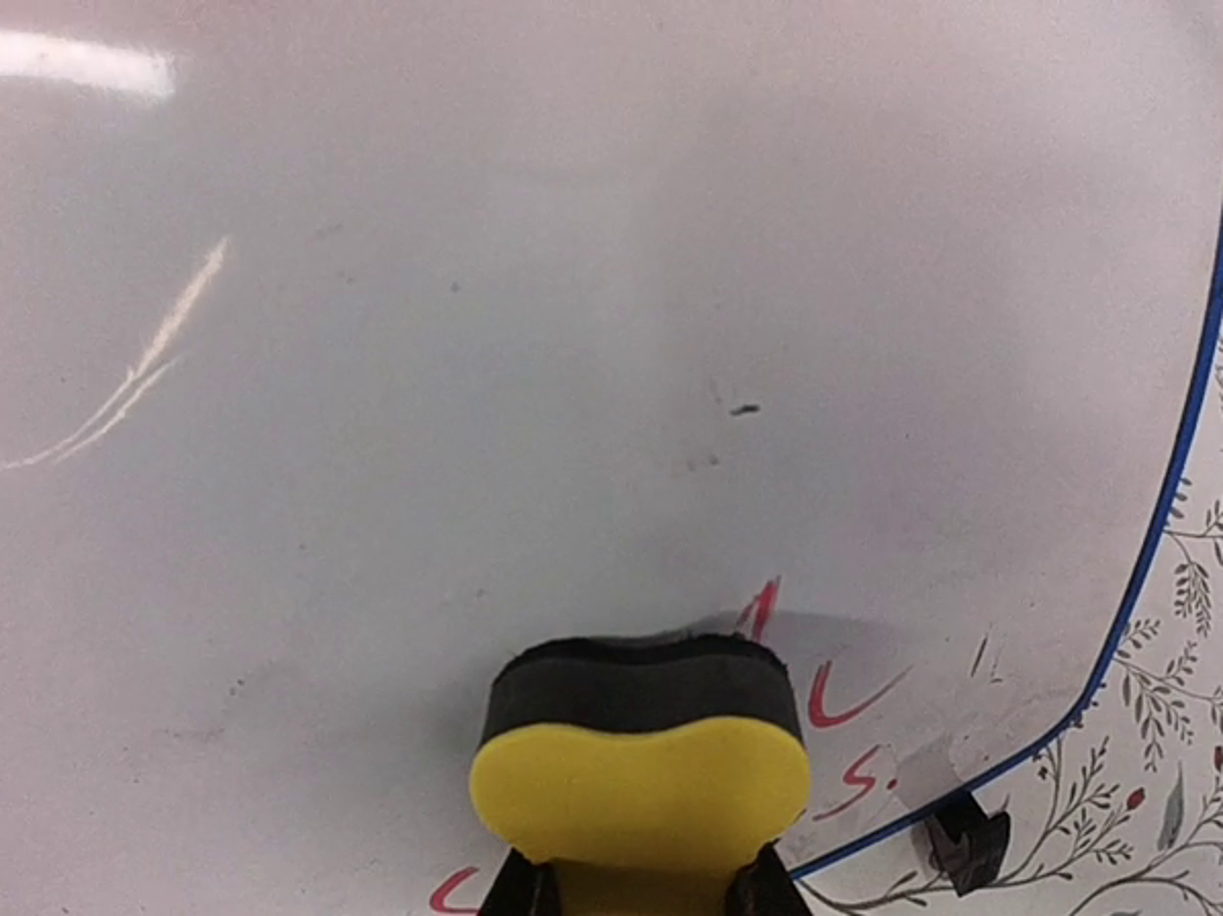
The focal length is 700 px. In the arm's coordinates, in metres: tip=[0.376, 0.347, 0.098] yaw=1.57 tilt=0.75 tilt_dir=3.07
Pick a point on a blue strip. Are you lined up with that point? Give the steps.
Blue strip: at (1213, 326)
Where the gripper would land if it went straight down: (643, 845)
Offset right in the image ≈ 0.106 m
Offset up in the image ≈ 0.077 m
Image right, in the arm's axes = (cos(yaw), sin(yaw)) = (cos(1.57), sin(1.57)) = (0.001, 1.000)
Image up, in the arm's axes = (-sin(yaw), cos(yaw)) = (-1.000, 0.001)
Move = offset right · image right + offset up · image up = 0.106 · (0.001, 1.000) + 0.077 · (-1.000, 0.001) = (-0.077, 0.106) m
Target = tip + move = (0.376, 0.347) + (-0.077, 0.106) = (0.299, 0.453) m
Length of the move = √((-0.077)² + 0.106²) = 0.131 m
Lined up (within 0.02 m)? 0.131 ≥ 0.02, so no
